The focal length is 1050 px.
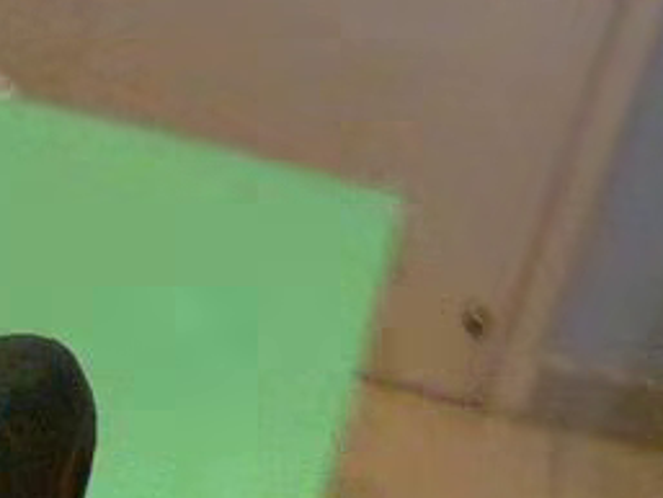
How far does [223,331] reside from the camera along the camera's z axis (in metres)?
0.426

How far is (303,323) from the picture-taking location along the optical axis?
438 millimetres

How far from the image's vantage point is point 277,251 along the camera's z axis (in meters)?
0.480

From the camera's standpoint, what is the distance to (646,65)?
2.995 ft

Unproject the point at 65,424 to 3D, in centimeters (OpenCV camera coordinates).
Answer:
(-2.4, 1.6, 9.1)

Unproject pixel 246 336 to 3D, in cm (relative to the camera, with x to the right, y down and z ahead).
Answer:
(-3.5, 3.7, 42.6)

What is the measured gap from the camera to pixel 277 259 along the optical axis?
0.474 metres

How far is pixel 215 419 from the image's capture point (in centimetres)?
38.4

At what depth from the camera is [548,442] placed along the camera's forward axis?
1.120m

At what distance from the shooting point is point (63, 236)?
0.461 m

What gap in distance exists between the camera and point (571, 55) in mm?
924

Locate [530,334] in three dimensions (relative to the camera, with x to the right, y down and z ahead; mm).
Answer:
(205, 91, 1075)
